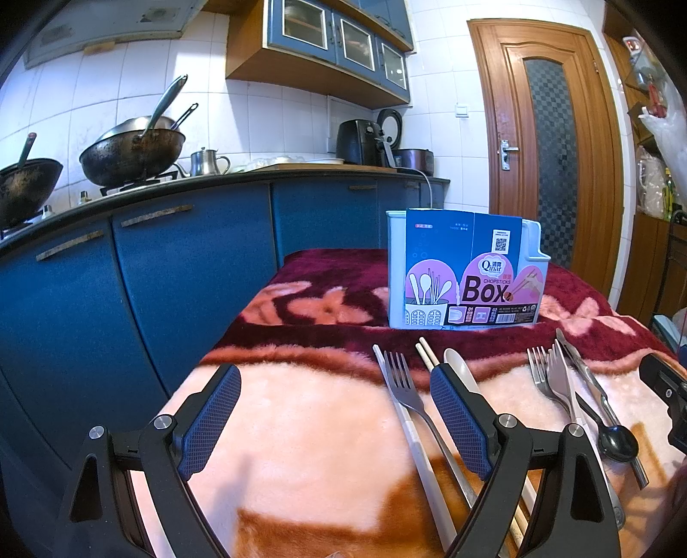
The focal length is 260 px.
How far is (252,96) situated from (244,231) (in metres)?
0.857

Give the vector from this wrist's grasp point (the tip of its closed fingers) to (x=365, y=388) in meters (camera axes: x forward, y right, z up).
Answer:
(0.056, 0.021, -0.035)

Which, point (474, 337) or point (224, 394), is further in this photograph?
point (474, 337)

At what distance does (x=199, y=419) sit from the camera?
71 millimetres

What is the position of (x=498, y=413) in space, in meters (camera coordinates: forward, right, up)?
(0.145, 0.111, -0.082)

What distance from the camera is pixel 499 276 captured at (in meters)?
0.228

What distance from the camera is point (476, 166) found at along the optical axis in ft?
4.182

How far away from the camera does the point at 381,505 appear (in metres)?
0.101

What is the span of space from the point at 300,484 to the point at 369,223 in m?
0.901

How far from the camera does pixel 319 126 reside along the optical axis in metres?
1.254

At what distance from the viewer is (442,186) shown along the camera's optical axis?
142.1 cm

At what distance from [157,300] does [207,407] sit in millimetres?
493

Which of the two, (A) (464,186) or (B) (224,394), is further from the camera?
(A) (464,186)

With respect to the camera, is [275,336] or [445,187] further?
[445,187]

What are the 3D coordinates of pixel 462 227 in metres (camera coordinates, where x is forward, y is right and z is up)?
(0.219, 0.114, 0.061)

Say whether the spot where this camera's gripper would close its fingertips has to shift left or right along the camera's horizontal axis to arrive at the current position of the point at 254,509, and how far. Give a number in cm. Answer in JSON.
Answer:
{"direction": "left", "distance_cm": 4.3}

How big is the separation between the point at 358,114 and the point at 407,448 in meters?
1.809

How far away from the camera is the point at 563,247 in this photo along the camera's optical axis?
1.071m

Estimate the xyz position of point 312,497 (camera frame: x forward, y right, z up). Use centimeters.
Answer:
(10.8, -1.3, -10.7)

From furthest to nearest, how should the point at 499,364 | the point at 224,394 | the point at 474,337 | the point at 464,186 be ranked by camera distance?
the point at 464,186, the point at 474,337, the point at 499,364, the point at 224,394

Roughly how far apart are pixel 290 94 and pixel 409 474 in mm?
1488

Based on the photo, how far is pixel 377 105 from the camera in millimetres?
1410

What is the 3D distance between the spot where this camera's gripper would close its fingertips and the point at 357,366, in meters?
0.084

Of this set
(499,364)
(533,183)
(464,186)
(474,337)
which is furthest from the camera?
(464,186)

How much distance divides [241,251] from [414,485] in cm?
57.8

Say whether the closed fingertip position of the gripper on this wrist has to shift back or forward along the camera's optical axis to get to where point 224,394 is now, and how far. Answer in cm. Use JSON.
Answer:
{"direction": "back", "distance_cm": 3.7}

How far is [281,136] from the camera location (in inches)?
43.69
